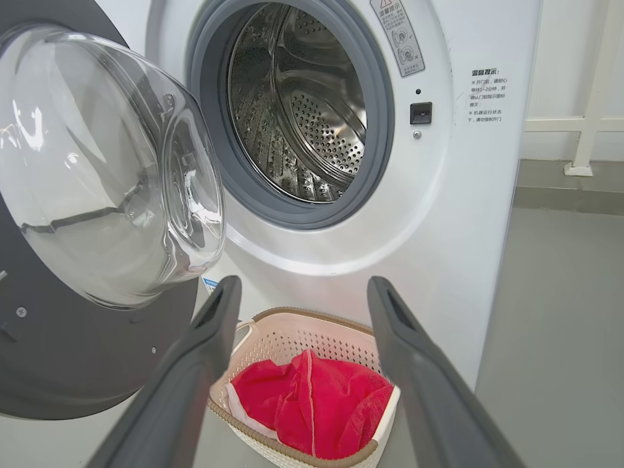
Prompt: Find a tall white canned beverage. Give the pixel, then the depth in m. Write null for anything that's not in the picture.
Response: null

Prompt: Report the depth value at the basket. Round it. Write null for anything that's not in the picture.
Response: ~0.61 m

